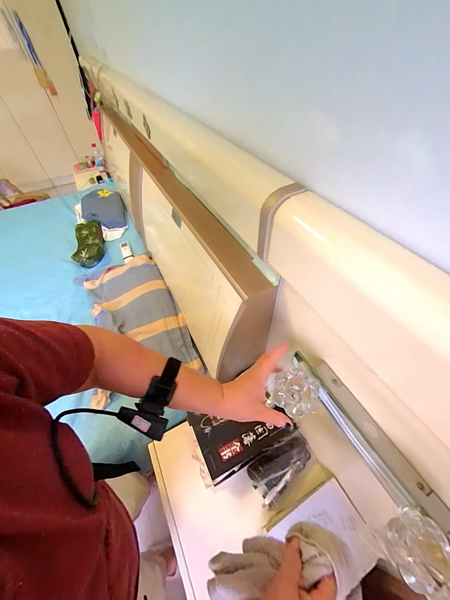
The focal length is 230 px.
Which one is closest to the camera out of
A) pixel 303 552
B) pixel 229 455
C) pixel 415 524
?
pixel 415 524

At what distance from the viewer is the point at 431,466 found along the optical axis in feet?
1.020

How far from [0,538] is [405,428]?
449 millimetres

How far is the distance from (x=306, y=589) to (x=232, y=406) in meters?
0.213

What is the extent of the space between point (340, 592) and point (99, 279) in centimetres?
122.6

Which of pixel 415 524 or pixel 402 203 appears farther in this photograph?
pixel 402 203

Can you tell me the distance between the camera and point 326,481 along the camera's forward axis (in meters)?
0.583

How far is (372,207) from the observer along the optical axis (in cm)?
53.2

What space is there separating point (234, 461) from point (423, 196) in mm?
744

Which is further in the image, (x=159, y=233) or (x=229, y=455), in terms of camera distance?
(x=159, y=233)

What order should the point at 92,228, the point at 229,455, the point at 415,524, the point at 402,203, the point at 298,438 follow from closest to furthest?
the point at 415,524
the point at 402,203
the point at 229,455
the point at 298,438
the point at 92,228

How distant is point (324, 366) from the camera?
1.398 ft

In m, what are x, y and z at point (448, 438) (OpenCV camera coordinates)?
(0.211, 0.131, 0.219)

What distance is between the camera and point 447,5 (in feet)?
0.944

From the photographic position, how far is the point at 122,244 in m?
1.205

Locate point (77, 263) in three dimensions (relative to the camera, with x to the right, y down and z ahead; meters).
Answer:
(-0.742, -0.186, 1.169)

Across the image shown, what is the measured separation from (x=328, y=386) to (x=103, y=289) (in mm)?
971

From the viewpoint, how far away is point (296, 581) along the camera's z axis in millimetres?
275

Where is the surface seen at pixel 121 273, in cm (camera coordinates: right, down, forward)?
(-47.4, -12.0, 106.0)

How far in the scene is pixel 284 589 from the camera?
0.271m

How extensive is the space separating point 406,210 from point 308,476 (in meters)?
0.707

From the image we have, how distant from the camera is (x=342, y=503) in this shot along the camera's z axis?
0.554 m

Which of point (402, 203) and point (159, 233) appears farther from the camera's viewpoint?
point (159, 233)
